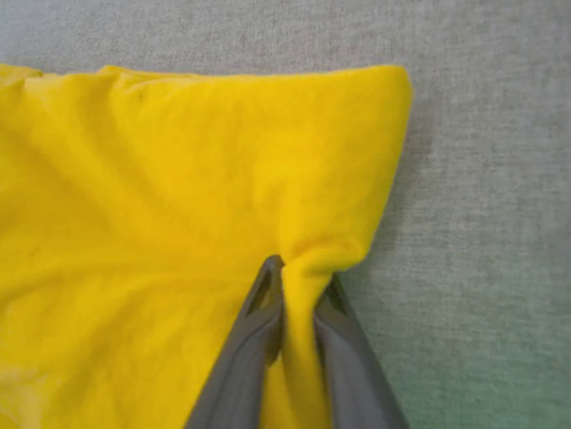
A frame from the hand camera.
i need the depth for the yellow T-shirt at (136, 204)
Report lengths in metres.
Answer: about 0.108 metres
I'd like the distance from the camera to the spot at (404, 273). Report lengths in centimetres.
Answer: about 9.0 centimetres
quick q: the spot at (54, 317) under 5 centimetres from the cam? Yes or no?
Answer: no
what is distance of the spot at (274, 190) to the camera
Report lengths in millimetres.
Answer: about 93 millimetres
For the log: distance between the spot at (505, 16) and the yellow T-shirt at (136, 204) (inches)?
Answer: about 5.0 inches
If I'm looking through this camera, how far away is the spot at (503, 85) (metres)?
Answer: about 0.092 metres
